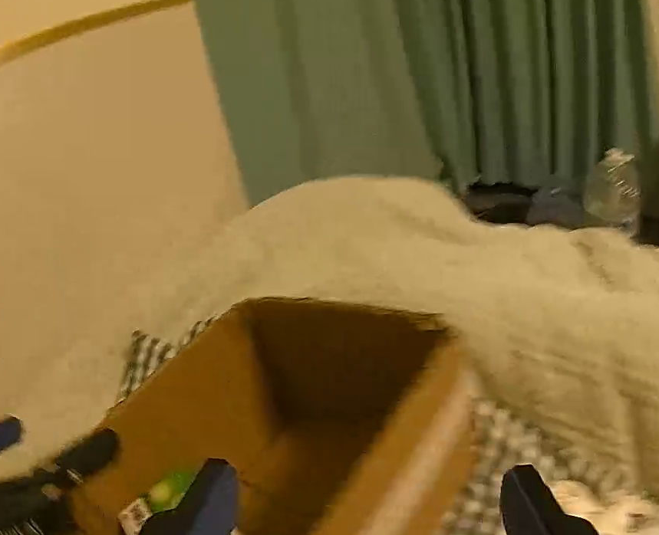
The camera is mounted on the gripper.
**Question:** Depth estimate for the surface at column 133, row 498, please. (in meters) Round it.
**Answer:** 0.32 meters

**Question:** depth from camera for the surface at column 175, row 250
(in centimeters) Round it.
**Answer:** 84 centimeters

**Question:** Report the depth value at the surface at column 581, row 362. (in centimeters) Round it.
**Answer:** 38 centimeters

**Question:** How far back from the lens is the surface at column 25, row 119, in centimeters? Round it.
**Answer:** 57 centimeters

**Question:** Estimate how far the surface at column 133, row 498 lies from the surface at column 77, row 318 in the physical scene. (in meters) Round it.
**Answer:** 0.46 meters

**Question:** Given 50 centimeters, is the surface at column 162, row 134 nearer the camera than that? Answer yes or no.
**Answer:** No

